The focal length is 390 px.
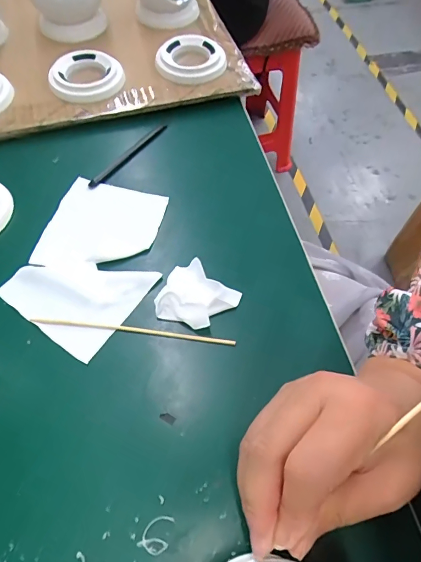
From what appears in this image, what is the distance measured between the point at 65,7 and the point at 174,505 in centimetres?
47.5

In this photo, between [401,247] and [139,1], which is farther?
[401,247]

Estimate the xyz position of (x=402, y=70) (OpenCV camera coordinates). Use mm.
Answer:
(852, -937, 1747)

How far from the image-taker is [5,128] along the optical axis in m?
0.366

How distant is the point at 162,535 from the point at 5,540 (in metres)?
0.087

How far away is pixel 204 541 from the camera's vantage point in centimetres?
22.0

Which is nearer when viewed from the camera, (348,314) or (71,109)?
(71,109)

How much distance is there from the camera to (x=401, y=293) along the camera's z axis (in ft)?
0.815

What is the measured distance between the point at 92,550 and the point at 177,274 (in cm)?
17.8

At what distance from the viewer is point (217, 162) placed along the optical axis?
0.431 metres

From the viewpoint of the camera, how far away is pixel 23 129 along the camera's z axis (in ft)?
1.207

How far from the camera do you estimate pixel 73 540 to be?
8.58 inches

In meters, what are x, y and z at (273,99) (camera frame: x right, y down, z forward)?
(0.217, -0.622, 1.344)

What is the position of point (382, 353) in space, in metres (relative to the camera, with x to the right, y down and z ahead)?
(0.108, 0.045, 0.245)

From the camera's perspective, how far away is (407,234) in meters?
1.053

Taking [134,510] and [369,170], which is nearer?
[134,510]

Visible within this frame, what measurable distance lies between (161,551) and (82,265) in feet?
0.640

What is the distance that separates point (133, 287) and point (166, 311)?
0.107ft

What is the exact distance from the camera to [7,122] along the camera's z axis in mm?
370

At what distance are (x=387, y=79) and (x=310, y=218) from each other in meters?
0.905

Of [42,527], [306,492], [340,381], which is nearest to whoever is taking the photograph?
[306,492]

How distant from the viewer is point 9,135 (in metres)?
0.365

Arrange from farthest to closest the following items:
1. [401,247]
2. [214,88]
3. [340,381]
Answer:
[401,247], [214,88], [340,381]
